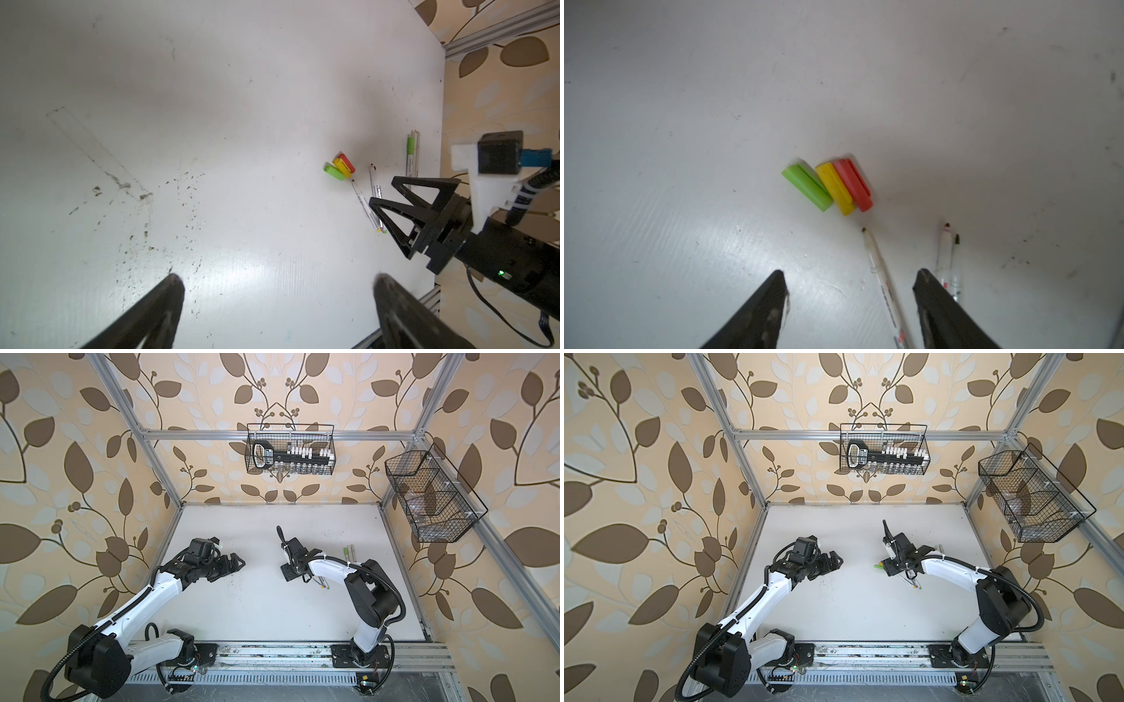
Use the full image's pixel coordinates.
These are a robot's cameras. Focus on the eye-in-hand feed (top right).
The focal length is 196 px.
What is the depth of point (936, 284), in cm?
8.2
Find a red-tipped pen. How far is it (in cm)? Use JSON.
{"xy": [944, 251], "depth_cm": 15.5}
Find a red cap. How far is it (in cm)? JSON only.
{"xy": [853, 184], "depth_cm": 14.6}
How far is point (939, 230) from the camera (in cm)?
15.8
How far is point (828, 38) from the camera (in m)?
0.158
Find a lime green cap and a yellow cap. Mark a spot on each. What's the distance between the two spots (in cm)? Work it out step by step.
Lime green cap: at (808, 187), depth ≈ 14.8 cm
Yellow cap: at (835, 188), depth ≈ 14.6 cm
Offset in the image plane ≈ 2.1 cm
Depth offset = 14.8 - 14.6 = 0.2 cm
Total distance = √(offset in the image plane² + depth offset²) = √(2.1² + 0.2²) = 2.1 cm
